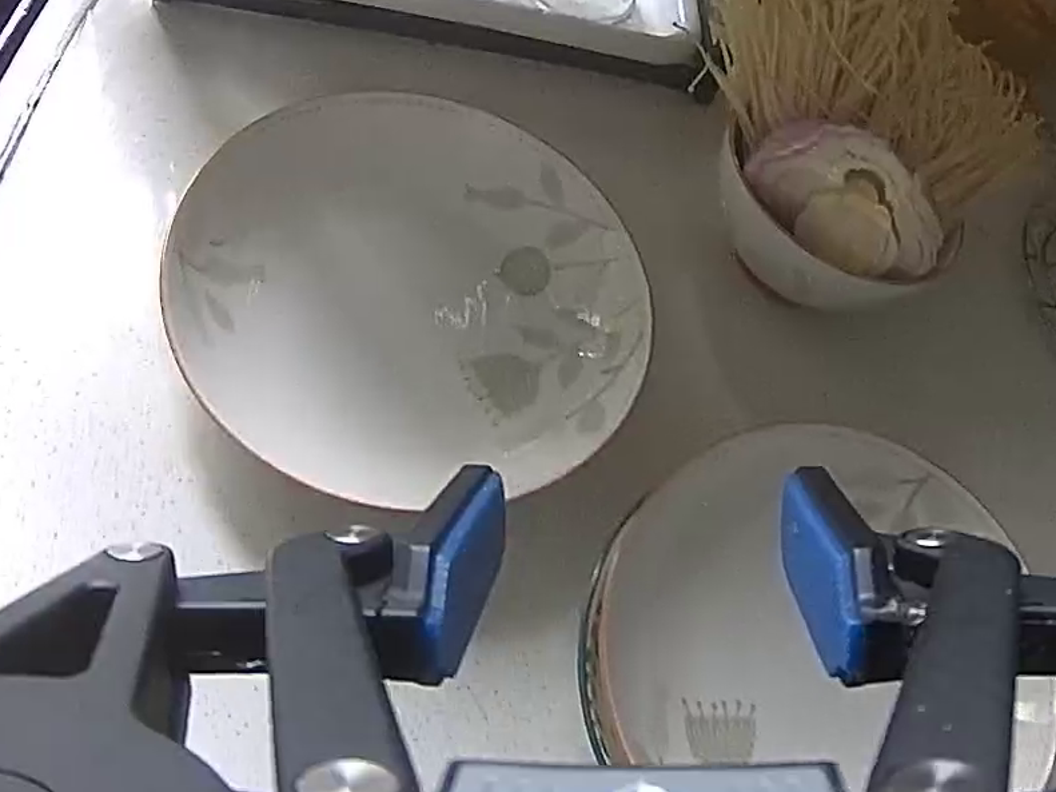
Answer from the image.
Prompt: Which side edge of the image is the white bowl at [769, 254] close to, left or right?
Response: Right.

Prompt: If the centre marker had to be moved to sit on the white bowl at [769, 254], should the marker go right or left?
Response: Right.

